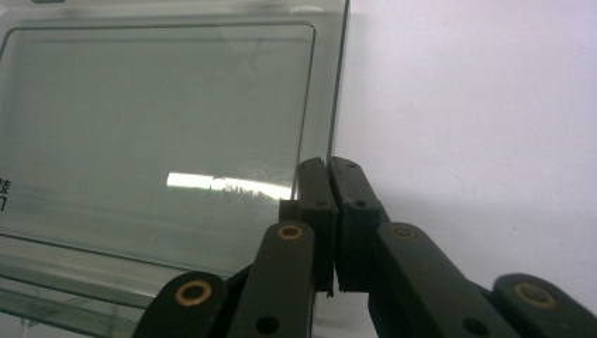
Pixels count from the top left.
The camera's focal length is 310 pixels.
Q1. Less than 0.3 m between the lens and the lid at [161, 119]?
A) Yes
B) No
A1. A

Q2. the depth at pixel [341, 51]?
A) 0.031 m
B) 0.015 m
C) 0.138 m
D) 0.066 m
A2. C

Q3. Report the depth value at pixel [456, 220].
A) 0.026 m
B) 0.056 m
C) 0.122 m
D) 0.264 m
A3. C

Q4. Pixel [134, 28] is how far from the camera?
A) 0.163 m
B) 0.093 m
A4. A

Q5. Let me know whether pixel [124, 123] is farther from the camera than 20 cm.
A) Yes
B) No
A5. B

